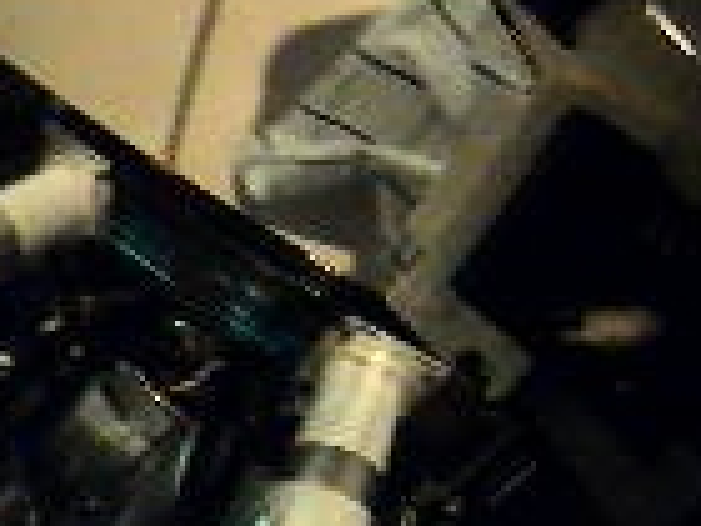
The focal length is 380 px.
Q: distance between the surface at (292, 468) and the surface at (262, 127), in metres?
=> 0.305 m.
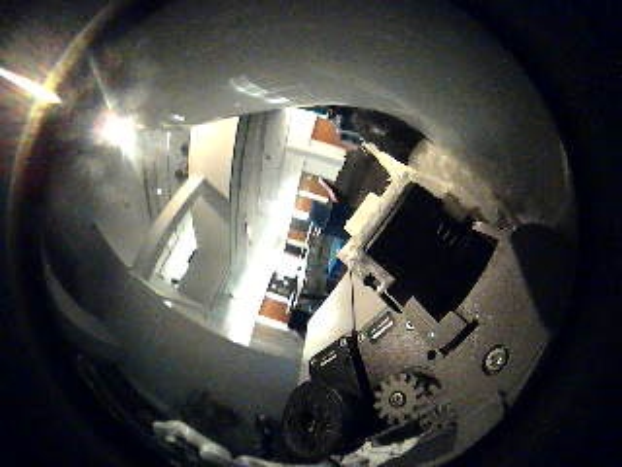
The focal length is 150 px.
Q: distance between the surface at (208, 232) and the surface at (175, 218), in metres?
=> 1.481 m.
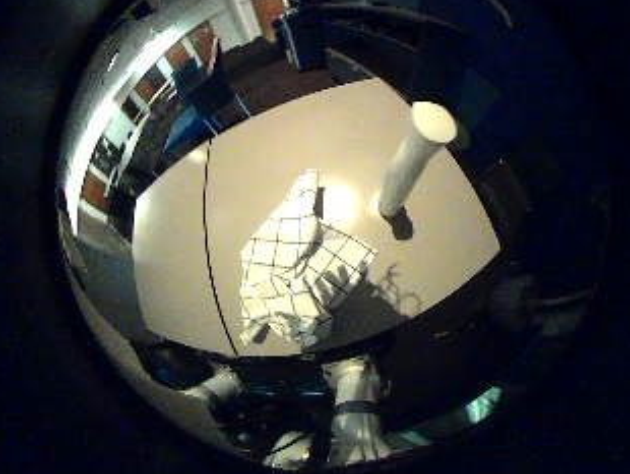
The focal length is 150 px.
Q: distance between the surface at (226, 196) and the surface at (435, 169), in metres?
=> 0.652 m.
